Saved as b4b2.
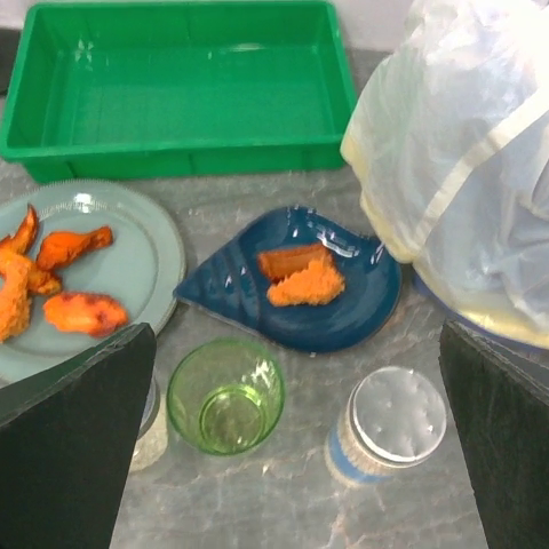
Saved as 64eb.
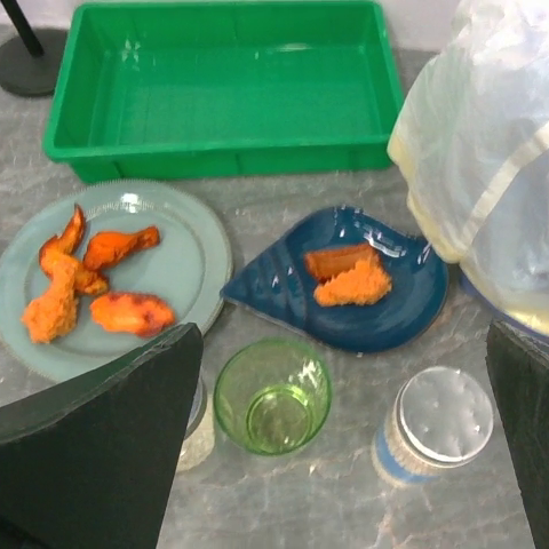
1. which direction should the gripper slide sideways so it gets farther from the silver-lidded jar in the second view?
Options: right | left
left
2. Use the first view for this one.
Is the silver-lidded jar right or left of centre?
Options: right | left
right
